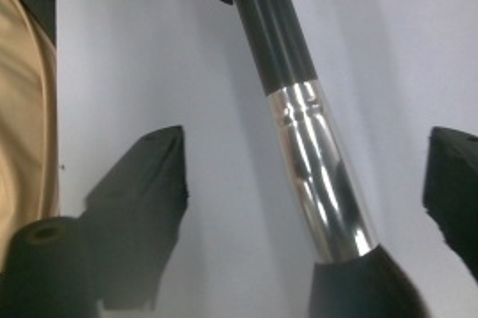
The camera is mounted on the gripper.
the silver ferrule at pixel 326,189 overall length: 49 mm
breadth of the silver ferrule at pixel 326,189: 16 mm
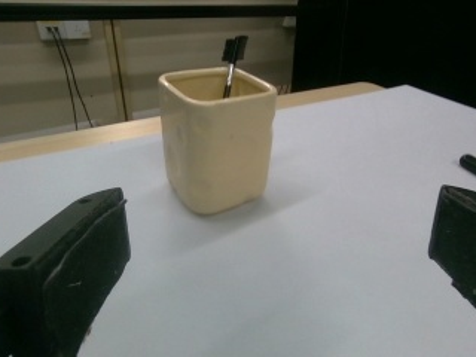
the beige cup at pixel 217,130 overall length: 131 mm
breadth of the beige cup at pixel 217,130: 93 mm
